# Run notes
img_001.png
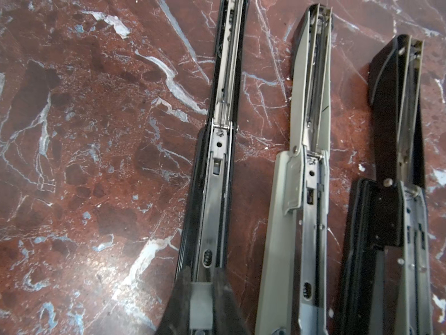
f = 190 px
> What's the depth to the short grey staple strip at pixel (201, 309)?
That's 7.6 centimetres.
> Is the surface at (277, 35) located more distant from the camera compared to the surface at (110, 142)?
yes
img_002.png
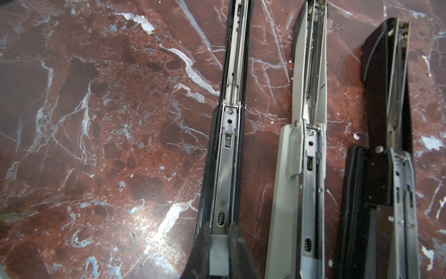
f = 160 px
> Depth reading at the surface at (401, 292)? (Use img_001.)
The surface at (401, 292) sits about 13.1 centimetres away.
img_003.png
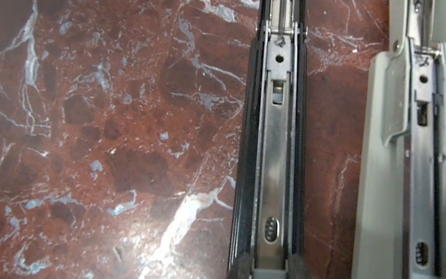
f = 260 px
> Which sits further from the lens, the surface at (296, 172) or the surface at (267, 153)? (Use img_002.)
The surface at (267, 153) is the more distant one.
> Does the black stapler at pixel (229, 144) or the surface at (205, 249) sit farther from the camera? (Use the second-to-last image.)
The black stapler at pixel (229, 144), it's more distant.
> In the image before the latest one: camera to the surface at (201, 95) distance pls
It's about 16.8 centimetres away.
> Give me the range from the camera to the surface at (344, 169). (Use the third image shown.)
About 13.3 centimetres from the camera.
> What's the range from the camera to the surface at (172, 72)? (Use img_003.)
Estimated at 15.7 centimetres.
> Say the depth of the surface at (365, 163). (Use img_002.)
14.3 centimetres.
